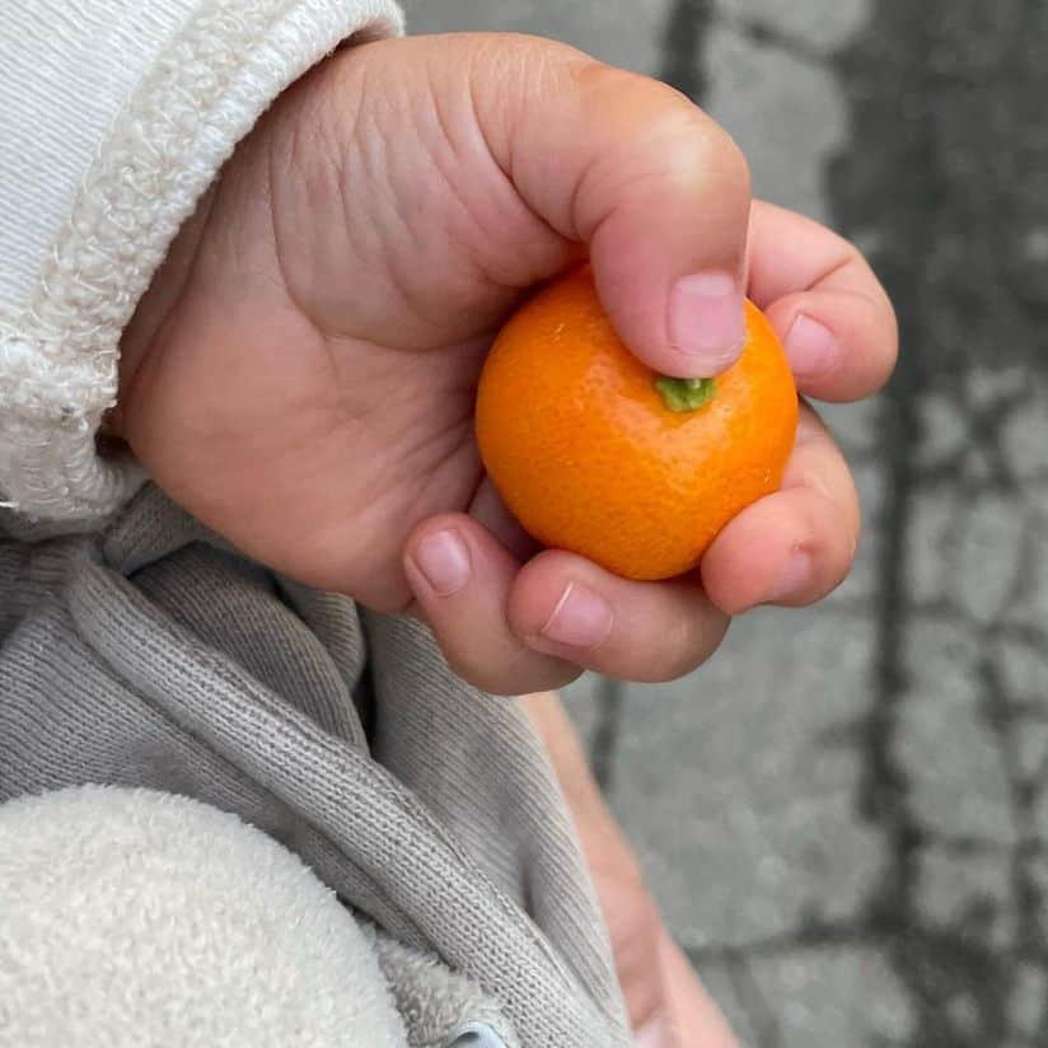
Tell me the distance between the camera and pixel (x=281, y=808). Give it in centimeters. Return JSON.
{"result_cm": 22.7}
Report the depth value at pixel (x=118, y=27). Give it in centimeters. Return JSON.
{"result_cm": 21.6}
How far is the small orange fruit from me, looking through this camera (centimeters)? Return JSON.
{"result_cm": 21.3}
What is the direct line distance between the small orange fruit at (x=628, y=434) and pixel (x=318, y=304) (centimeters)? Return JSON.
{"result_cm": 3.8}
Looking at this photo, what's the depth of pixel (x=125, y=448) (centimeters)? Return JSON.
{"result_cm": 23.6}
depth from camera for pixel (x=318, y=304)
Give it in centimeters. Return JSON.
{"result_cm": 23.0}
